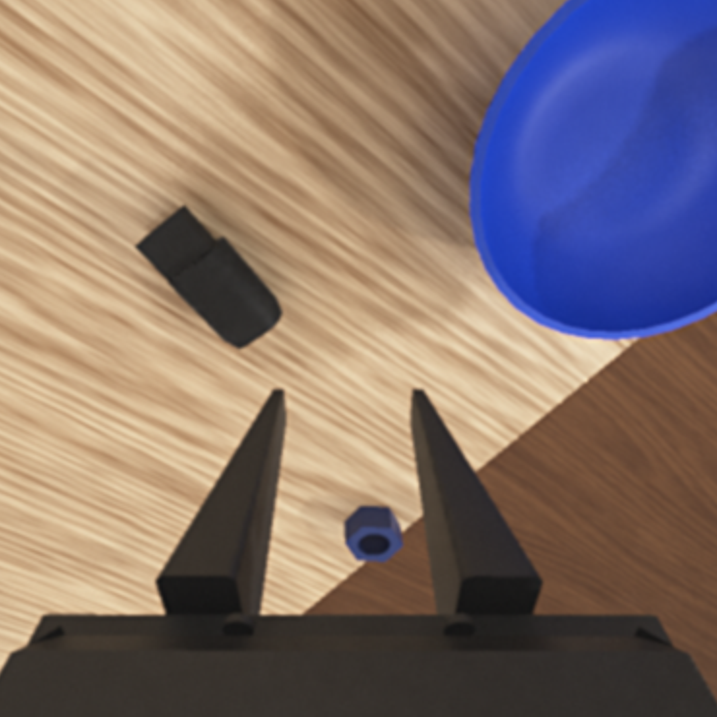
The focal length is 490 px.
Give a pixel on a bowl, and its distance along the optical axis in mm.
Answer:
[673, 132], 160 mm

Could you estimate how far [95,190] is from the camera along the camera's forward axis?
0.165 meters

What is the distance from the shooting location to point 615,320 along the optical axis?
170 millimetres

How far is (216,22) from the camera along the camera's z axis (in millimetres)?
141

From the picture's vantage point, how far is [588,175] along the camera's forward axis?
0.166 meters

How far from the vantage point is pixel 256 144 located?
16.0 centimetres

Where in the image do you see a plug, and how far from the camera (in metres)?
(212, 278), 0.164 metres

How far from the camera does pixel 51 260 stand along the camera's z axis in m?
0.178

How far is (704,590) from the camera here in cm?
143.6

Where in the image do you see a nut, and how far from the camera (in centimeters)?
(374,543), 25.9 centimeters

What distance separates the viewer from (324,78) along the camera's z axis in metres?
0.150
